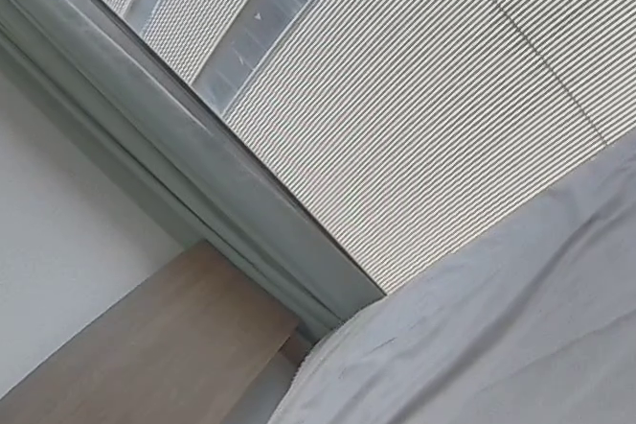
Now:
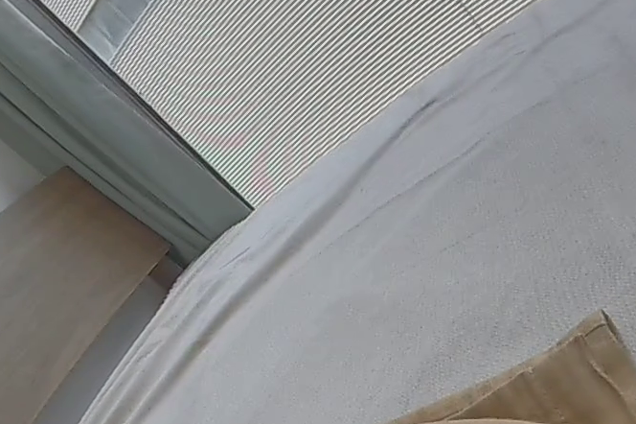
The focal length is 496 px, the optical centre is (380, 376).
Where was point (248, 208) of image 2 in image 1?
[379, 292]
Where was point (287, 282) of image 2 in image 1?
[475, 399]
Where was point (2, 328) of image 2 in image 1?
[143, 395]
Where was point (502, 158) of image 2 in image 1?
out of view
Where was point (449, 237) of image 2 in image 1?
out of view
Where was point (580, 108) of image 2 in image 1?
out of view
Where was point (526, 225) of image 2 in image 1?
out of view
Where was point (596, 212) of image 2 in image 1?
out of view
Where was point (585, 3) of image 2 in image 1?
out of view
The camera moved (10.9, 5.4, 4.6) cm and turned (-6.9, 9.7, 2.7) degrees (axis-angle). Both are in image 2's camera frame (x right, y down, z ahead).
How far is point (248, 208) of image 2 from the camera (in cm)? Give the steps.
Same point in image 1: (379, 292)
Lens distortion: too large to triangulate
Estimated depth ≈ 127.0 cm
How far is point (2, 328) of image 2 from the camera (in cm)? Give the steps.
Same point in image 1: (143, 395)
Lens distortion: too large to triangulate
Estimated depth ≈ 92.4 cm
